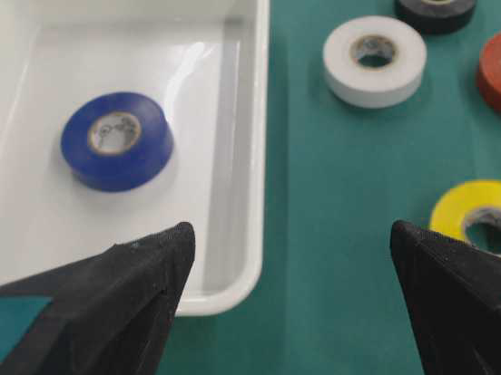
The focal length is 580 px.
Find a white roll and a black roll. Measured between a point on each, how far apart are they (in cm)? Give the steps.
White roll: at (376, 56), depth ≈ 45.1 cm
Black roll: at (427, 15), depth ≈ 44.8 cm
Difference in the image plane ≈ 5.0 cm
Depth difference = 45.1 − 44.8 = 0.3 cm
Distance = √(difference in the image plane² + depth difference²) = √(5.0² + 0.3²) = 5.0 cm
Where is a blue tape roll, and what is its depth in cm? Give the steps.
Position in the image: (118, 140)
Opposite edges: (67, 162), (166, 122)
Apparent span = √((166 − 67)² + (162 − 122)²) = 107 px
Real span ≈ 7.3 cm
Depth = focal length × real span / apparent span = 580 × 7.3 / 107 = 39.6 cm
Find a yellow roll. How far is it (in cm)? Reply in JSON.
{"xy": [499, 204], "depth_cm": 36.3}
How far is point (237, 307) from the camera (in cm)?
36.1
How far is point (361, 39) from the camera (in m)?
0.443
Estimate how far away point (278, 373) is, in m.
0.340
